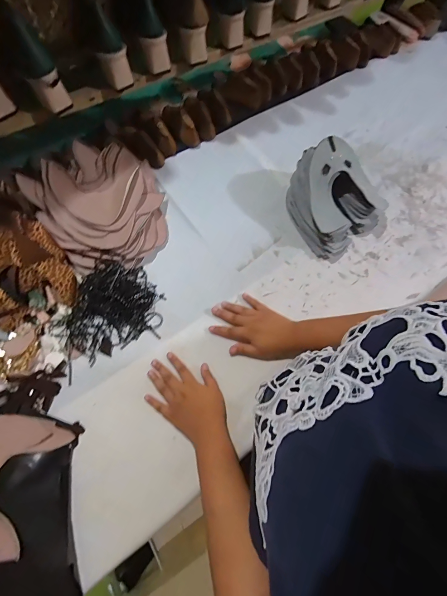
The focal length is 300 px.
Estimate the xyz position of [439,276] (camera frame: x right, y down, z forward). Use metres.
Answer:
(0.425, -0.041, 0.584)

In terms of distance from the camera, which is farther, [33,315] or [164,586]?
[164,586]

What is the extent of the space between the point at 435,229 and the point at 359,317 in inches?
13.45

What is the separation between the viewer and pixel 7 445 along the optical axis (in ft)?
1.447

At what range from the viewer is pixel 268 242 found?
23.63 inches

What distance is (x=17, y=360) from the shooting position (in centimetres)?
48.6

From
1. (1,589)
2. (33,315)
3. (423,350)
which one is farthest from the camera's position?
(33,315)

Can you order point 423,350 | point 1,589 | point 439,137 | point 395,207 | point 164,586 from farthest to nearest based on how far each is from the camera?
1. point 164,586
2. point 439,137
3. point 395,207
4. point 1,589
5. point 423,350

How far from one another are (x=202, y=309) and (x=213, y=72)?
37.86 inches

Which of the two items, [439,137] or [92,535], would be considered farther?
[439,137]

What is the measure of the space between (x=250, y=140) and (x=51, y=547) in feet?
2.719

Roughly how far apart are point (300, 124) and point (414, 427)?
0.782 meters

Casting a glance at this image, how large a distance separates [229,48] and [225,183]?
312 mm

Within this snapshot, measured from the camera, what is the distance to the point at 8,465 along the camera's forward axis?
43.1cm

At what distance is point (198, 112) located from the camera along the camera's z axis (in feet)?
2.192

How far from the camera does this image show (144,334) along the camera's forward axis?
0.527 m

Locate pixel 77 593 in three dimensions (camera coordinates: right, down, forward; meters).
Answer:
(-0.187, 0.378, 0.380)

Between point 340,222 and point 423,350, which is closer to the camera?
point 423,350

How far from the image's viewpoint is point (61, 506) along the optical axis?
414mm

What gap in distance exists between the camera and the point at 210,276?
1.899ft

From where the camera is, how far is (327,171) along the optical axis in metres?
0.553

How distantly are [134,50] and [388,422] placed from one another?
763 millimetres

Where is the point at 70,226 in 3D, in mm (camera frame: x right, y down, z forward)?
(-287, -134, 555)
